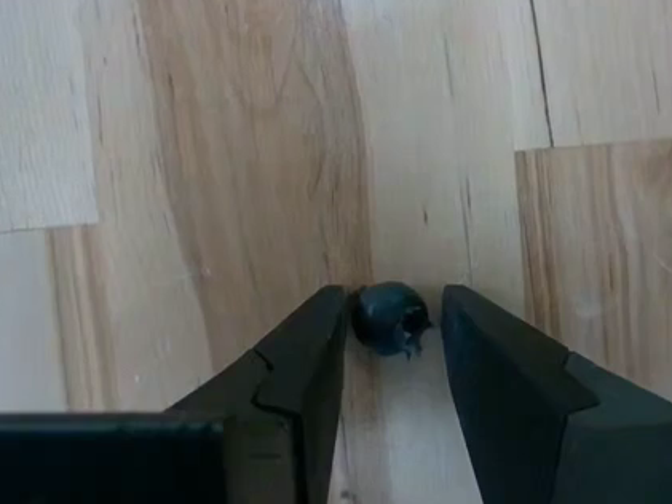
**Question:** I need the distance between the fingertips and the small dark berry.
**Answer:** 0.7 centimetres

